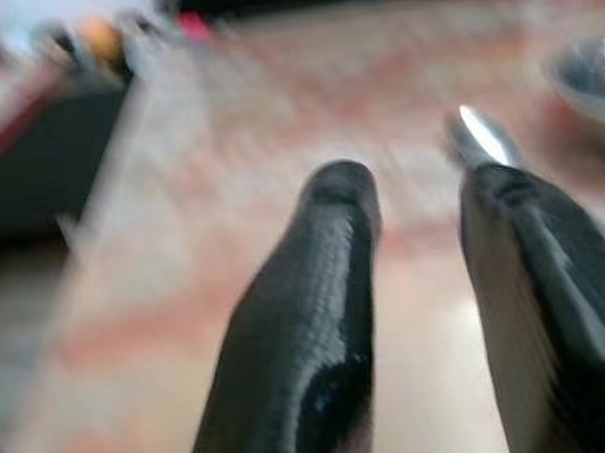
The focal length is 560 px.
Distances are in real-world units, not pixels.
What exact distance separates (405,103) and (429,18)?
1.543ft

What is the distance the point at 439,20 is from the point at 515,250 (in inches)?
35.85

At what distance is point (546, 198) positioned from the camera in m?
0.075

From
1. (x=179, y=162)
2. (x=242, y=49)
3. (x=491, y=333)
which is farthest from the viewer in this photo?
(x=242, y=49)

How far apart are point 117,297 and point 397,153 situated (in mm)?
217

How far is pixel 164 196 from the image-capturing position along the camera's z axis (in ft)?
1.321

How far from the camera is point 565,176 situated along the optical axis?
12.95 inches

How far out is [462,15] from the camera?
2.883 ft

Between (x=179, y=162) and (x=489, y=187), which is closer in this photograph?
(x=489, y=187)

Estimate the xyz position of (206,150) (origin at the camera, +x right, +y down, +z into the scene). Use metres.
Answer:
(-0.082, -0.065, 0.473)

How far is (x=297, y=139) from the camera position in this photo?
1.524 ft

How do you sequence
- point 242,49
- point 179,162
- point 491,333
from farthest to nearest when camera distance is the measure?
point 242,49 > point 179,162 > point 491,333

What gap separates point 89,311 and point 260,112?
0.307 meters

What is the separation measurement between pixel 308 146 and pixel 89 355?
9.67 inches

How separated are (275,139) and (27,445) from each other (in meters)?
0.308

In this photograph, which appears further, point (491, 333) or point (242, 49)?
point (242, 49)

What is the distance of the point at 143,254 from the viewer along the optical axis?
33.5 centimetres

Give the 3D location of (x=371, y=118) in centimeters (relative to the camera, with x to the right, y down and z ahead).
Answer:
(6.1, -9.7, 48.8)

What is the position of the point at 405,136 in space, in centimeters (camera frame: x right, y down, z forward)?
(8.1, -7.2, 43.3)

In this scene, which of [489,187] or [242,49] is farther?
[242,49]

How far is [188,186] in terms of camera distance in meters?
0.411

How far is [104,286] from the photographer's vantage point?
310 millimetres

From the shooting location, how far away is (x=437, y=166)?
372mm
